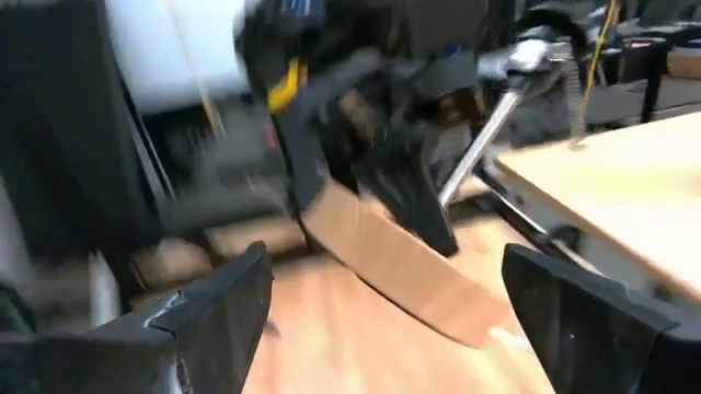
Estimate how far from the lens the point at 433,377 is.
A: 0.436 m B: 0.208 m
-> A
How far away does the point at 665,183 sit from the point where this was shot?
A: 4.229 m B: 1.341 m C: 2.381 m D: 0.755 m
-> D
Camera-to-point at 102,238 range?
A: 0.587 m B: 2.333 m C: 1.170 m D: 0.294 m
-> A
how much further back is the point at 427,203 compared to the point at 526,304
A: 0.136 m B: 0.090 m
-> A
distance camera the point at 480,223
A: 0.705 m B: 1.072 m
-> A
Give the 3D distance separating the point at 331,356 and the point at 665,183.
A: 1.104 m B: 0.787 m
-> B
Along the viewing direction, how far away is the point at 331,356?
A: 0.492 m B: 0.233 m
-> A
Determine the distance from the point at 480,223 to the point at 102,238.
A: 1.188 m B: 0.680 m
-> B
